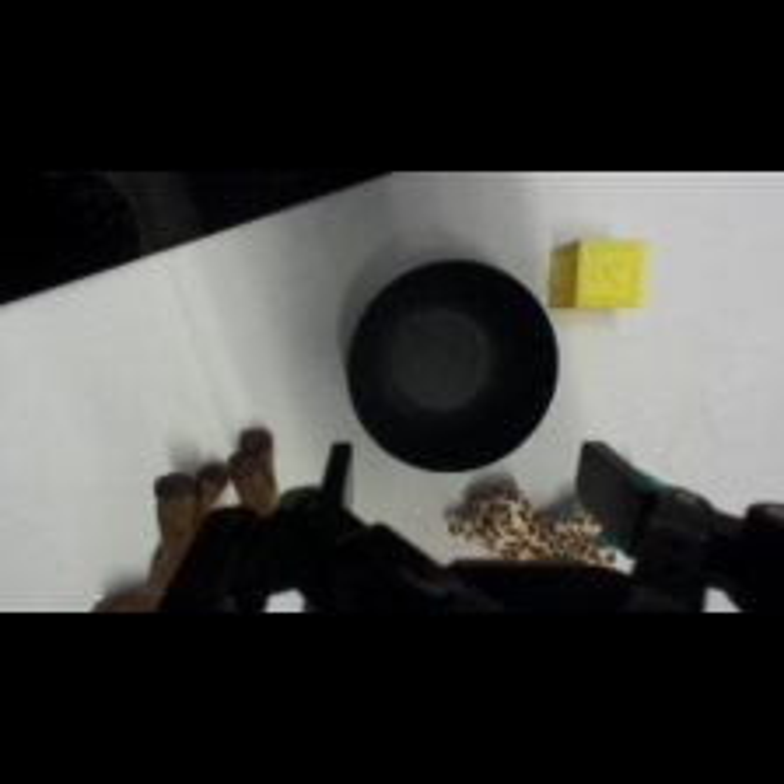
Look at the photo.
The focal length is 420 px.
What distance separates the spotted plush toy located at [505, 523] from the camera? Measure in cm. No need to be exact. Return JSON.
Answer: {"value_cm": 38}
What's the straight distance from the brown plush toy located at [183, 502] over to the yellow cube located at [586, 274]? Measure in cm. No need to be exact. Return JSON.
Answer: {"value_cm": 39}
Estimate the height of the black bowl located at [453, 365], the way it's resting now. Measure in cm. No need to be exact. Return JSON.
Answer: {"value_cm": 6}
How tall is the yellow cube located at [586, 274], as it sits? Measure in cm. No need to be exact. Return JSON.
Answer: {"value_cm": 5}
